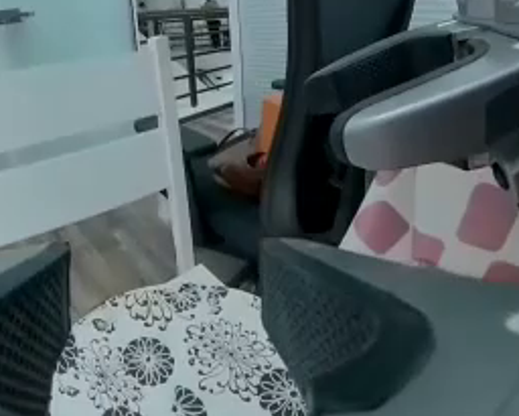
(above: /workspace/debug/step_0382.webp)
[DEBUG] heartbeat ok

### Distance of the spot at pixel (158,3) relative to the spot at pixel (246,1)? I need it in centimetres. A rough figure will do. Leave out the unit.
173

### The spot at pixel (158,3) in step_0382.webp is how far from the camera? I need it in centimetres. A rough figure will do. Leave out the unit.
220

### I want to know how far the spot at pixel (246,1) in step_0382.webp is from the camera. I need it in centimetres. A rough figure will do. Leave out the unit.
105

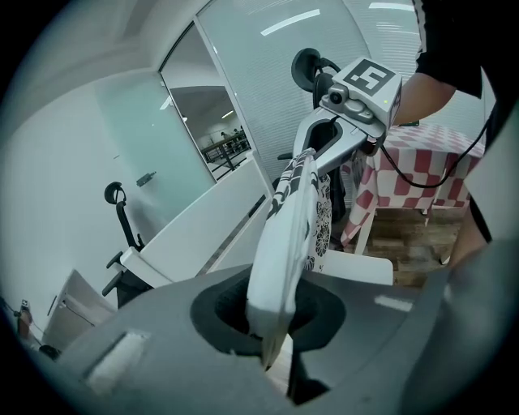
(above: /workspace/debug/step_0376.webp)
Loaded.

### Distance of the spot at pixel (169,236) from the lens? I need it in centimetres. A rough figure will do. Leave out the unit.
16

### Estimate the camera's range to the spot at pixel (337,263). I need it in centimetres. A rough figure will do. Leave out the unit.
38

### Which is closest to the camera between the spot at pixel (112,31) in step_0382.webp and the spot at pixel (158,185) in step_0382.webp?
spot at pixel (158,185) in step_0382.webp

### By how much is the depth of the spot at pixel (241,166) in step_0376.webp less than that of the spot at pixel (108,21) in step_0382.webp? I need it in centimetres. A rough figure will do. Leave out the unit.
117

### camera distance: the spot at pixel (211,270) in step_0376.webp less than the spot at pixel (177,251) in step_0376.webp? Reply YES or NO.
NO.

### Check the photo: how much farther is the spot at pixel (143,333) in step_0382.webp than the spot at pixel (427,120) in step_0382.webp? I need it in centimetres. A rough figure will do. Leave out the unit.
37

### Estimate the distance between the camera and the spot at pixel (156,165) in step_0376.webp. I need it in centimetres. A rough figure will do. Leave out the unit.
112

